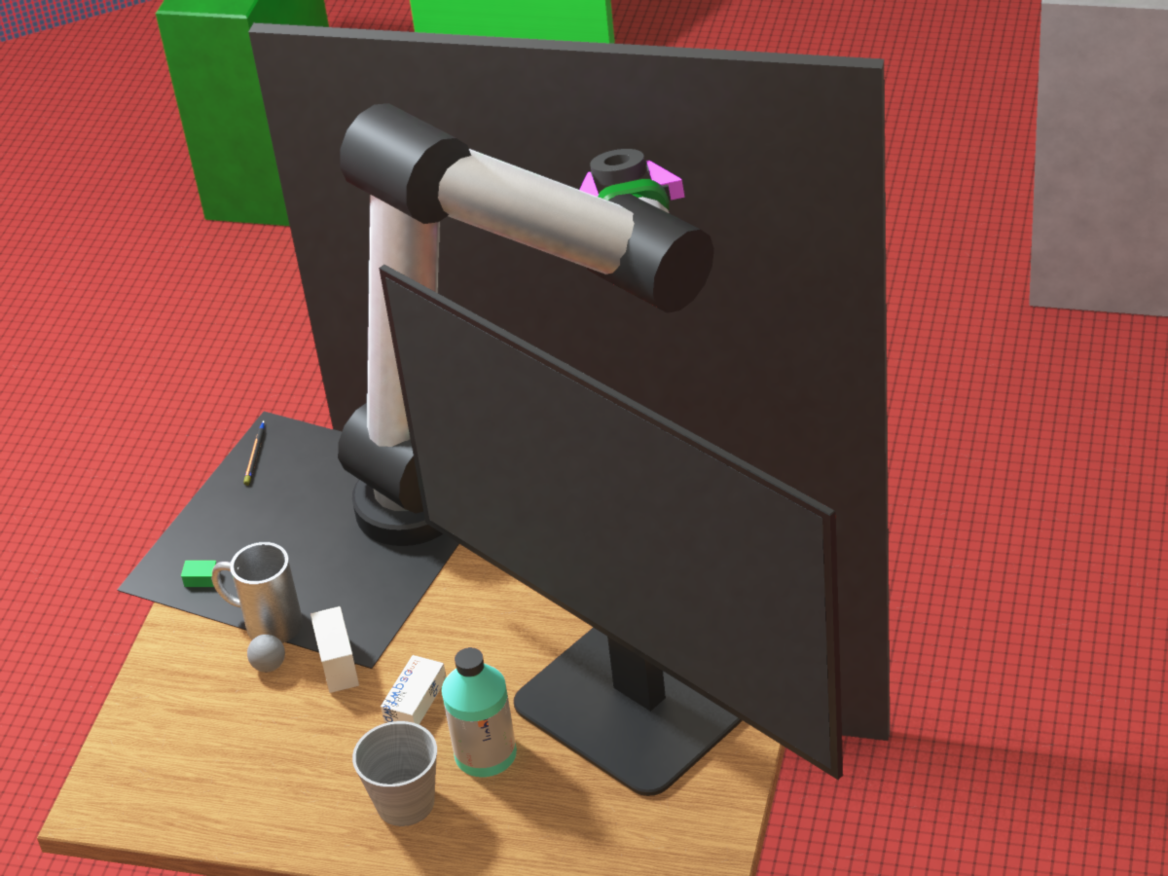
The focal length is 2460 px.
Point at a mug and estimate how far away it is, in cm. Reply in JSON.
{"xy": [263, 591], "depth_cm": 276.4}
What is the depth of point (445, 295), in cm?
326.4
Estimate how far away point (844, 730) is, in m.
3.67
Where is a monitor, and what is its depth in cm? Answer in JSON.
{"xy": [624, 550], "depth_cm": 251.2}
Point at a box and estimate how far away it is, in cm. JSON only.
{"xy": [414, 691], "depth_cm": 271.6}
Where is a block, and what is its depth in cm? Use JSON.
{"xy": [198, 573], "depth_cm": 289.4}
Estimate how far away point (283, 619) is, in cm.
280.3
